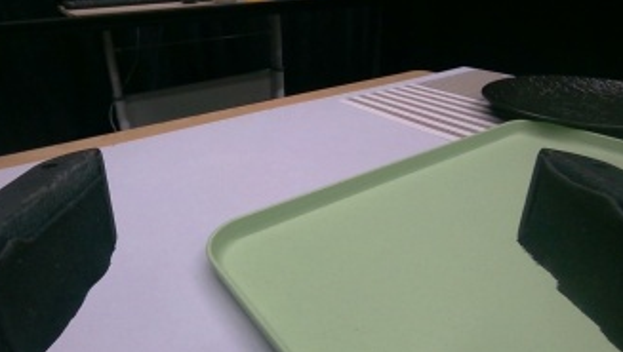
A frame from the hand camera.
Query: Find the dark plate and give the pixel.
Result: (583, 101)
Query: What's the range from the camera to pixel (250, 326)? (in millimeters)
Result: The depth is 213 mm.
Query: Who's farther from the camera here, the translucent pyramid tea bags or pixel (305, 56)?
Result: I don't see the translucent pyramid tea bags anywhere in the frame.
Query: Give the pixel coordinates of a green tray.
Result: (456, 265)
